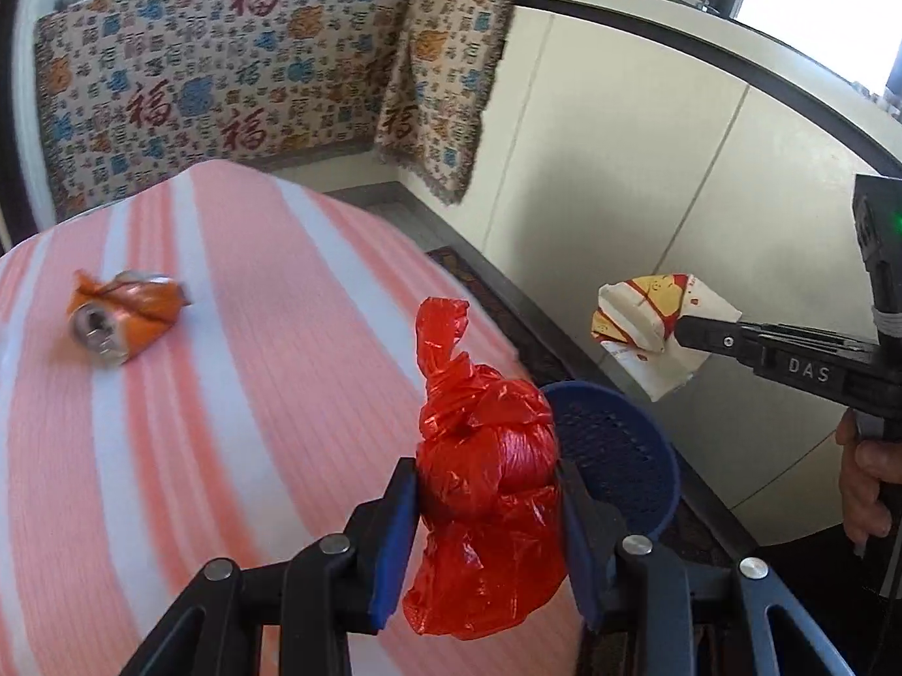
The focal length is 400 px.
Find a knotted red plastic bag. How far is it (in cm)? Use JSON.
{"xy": [485, 485], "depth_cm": 10.6}
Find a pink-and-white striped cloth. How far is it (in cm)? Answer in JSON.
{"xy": [198, 432], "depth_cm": 18.0}
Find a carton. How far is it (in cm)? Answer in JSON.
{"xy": [655, 328], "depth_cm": 20.0}
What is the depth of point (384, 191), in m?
1.185
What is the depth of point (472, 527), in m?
0.105
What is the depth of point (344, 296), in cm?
27.0
